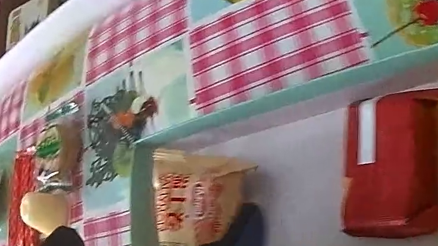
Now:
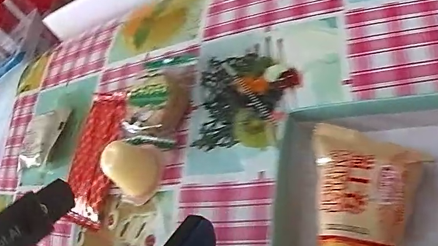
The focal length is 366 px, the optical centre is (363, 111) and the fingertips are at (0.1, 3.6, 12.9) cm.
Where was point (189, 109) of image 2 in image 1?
[81, 152]
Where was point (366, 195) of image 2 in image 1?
[183, 212]
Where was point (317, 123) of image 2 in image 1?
[156, 148]
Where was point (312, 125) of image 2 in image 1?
[153, 151]
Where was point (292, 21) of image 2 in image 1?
[149, 51]
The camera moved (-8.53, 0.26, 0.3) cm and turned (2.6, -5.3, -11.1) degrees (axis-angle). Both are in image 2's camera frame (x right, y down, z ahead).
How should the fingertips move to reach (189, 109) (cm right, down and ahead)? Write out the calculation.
Match in image 1: (81, 152)
Lens distortion: too large to triangulate
Depth by eye: about 26.0 cm
Right of the camera: about -13.5 cm
Down from the camera: about -0.1 cm
Offset = (right, down, depth) - fingertips = (-13.5, -0.1, 26.0) - (0.1, 3.6, 12.9) = (-13.6, -3.7, 13.1) cm
Would the fingertips close on that exact spot? no
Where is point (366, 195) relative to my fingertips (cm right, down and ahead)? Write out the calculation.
Match in image 1: (183, 212)
Lens distortion: too large to triangulate
Depth by eye: about 16.6 cm
Right of the camera = (x - centre x) * depth / focal length = (366 - 363) * 16.6 / 366 = 0.1 cm
Down from the camera = (y - centre y) * depth / focal length = (195 - 111) * 16.6 / 366 = 3.8 cm
Offset = (right, down, depth) - fingertips = (0.1, 3.8, 16.6) - (0.1, 3.6, 12.9) = (0.0, 0.2, 3.7) cm
Would the fingertips close on that exact spot? no
